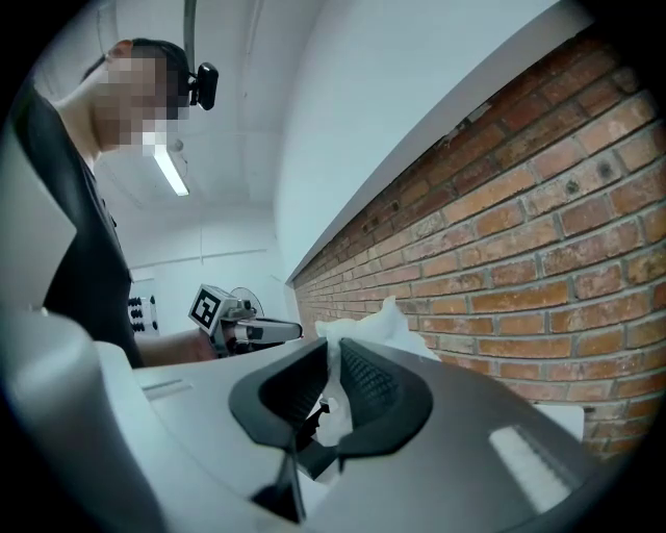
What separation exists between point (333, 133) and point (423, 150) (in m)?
0.38

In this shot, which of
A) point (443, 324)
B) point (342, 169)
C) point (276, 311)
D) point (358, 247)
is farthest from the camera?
point (276, 311)

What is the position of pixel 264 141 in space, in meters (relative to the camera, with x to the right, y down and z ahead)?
(-0.930, -1.588, 1.645)

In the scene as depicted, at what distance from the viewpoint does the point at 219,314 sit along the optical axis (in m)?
0.21

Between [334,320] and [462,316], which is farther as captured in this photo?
[334,320]

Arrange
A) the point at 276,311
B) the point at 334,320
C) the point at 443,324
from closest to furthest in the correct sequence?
the point at 443,324 → the point at 334,320 → the point at 276,311

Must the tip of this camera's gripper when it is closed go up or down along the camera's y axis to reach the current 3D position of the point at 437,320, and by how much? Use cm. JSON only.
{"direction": "down", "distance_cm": 12.1}

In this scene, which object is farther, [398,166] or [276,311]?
[276,311]

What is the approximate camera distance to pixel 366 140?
14.80 inches

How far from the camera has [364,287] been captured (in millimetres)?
749

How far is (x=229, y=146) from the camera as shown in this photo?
1.55 meters

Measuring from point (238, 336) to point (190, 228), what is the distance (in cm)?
343.6

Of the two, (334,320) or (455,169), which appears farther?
(334,320)

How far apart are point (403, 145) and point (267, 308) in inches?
113.65

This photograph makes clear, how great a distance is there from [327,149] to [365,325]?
0.72 meters

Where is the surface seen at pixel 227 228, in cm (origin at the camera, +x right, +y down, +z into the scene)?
(-207.4, -64.8, 261.3)

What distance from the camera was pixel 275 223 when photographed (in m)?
2.96

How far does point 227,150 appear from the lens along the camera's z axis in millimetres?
1601

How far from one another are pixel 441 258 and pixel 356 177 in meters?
0.35

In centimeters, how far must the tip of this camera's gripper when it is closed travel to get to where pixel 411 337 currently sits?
7.8

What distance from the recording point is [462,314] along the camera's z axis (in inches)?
13.25

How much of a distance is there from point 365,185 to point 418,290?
371 mm

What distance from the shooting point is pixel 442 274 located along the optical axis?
0.39 meters

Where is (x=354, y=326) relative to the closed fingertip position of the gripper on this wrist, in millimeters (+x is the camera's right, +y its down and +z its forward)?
(21, -2, 12)

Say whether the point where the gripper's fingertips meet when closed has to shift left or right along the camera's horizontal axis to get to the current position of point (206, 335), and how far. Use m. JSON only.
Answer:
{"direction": "left", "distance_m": 0.213}

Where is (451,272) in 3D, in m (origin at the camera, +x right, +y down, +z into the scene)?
(0.307, 0.026, 0.364)

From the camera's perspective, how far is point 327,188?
64.9 cm
